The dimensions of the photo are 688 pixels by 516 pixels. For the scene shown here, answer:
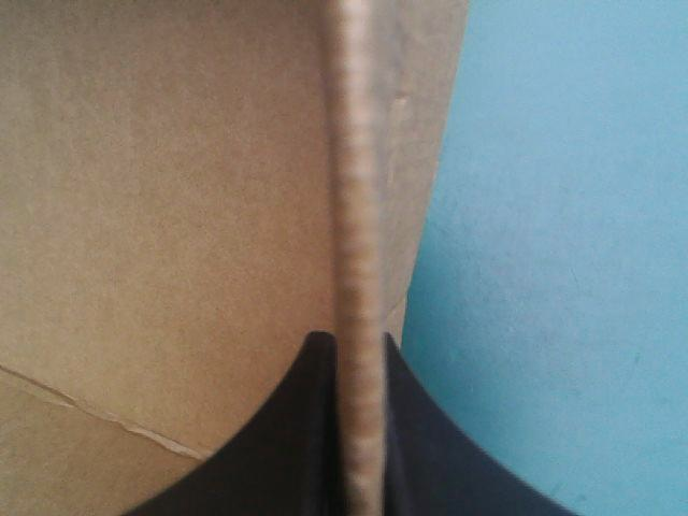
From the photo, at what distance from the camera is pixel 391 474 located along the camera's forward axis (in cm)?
6.9

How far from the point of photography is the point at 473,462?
2.82 inches

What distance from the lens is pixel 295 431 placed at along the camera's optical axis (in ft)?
0.259

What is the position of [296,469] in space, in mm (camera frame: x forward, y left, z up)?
(69, 6, -30)

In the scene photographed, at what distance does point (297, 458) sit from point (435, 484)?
0.060ft

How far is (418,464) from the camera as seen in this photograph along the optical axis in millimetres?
71

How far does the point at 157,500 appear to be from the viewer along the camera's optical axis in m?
0.060

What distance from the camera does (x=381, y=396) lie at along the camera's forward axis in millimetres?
91

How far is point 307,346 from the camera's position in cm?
10.9

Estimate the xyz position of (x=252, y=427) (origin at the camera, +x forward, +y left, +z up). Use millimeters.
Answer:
(81, 14, -29)

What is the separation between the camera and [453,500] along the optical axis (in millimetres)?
62

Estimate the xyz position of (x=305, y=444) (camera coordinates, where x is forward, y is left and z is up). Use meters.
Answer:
(0.076, 0.005, -0.030)

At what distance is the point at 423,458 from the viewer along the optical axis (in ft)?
0.239
